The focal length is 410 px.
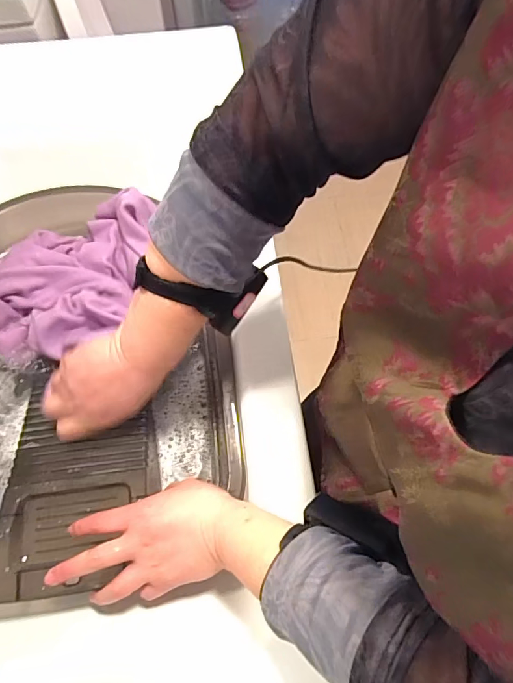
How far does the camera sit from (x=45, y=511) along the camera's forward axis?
381mm

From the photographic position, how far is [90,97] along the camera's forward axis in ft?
2.52

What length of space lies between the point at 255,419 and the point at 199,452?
8.7 centimetres

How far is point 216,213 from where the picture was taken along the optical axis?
0.967 ft

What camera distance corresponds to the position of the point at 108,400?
0.38 m

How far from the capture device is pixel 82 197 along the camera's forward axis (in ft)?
1.84

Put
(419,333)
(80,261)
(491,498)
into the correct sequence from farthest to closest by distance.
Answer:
(80,261) → (419,333) → (491,498)

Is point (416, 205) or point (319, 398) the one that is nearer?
point (416, 205)

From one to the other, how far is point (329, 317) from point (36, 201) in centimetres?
105.5

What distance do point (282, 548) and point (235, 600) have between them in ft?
0.43

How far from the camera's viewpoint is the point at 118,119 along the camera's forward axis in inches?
32.11

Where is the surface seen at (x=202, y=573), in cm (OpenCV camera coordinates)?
(-4.7, 20.2, 33.7)

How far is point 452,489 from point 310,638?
0.504 feet

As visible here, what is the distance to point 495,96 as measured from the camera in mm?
150

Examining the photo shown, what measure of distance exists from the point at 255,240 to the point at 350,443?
17.7 cm

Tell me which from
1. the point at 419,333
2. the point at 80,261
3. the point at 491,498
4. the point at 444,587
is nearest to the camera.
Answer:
the point at 491,498

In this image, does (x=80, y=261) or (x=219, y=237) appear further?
(x=80, y=261)

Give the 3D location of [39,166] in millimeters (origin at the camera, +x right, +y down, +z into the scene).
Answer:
(-413, -327, 833)

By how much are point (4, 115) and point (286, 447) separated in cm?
75.9

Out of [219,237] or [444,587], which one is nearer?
[444,587]

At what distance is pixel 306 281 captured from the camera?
56.20 inches

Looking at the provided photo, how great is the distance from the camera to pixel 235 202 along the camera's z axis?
0.945 ft

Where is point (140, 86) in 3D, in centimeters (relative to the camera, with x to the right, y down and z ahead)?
(-19.9, -43.2, 76.8)
